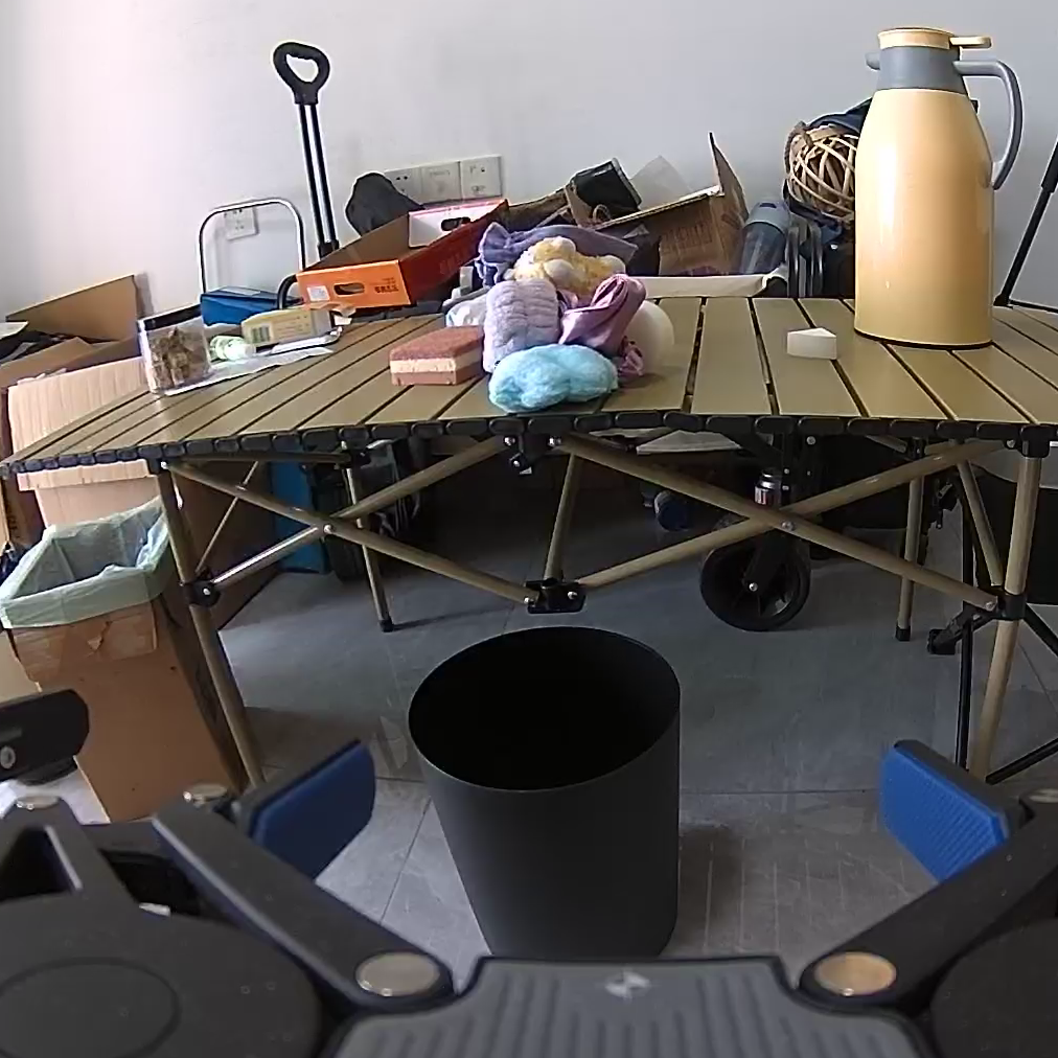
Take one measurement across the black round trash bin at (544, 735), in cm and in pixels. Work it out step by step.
Real size ≈ 18.9 cm
Edge pixels: (431, 793), (677, 793)
Apparent size = 677 - 431 = 246 px
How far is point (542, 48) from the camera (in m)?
1.324
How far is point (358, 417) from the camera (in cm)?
56.9
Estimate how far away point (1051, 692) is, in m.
0.976
